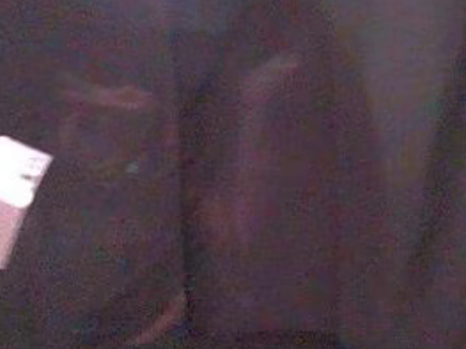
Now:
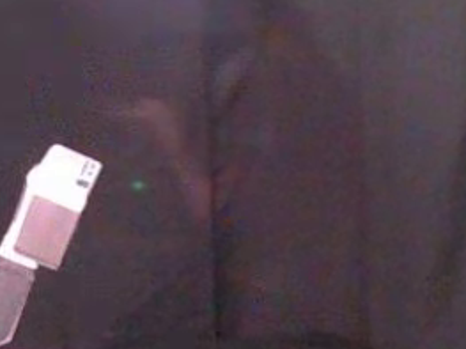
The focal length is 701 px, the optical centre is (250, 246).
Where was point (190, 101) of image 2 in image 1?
[159, 94]
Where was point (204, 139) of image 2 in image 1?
[174, 132]
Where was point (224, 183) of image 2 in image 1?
[194, 177]
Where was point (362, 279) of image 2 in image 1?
[336, 274]
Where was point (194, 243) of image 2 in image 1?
[164, 239]
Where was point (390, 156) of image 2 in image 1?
[364, 150]
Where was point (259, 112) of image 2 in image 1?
[230, 105]
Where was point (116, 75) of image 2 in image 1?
[81, 66]
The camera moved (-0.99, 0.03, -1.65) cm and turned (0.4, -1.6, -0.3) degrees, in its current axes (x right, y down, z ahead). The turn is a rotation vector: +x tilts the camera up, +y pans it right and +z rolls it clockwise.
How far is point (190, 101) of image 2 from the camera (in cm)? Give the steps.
Same point in image 1: (159, 94)
Lens distortion: small
Without the rotation = (159, 94) rotated by (-0.4, 1.6, 0.3) degrees = (180, 99)
Disparity in x = 180 - 190 = -10 px
Pixels from centre = 180 - 250 = -70 px
Depth = (focal length * move right - pixels from centre * move ahead) / disparity = (701 * (-0.99) - (-70) * (-1.65)) / (-10) = (-693.99 - 115.5) / (-10) = -809.49 / (-10) = 80.9 cm
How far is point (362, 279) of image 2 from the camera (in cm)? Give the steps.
Same point in image 1: (336, 274)
Lens distortion: small
Without the rotation = (336, 274) rotated by (-0.4, 1.6, 0.3) degrees = (356, 280)
Disparity in x = 356 - 362 = -6 px, too small to triangulate
Depth by eye: about 89.0 cm
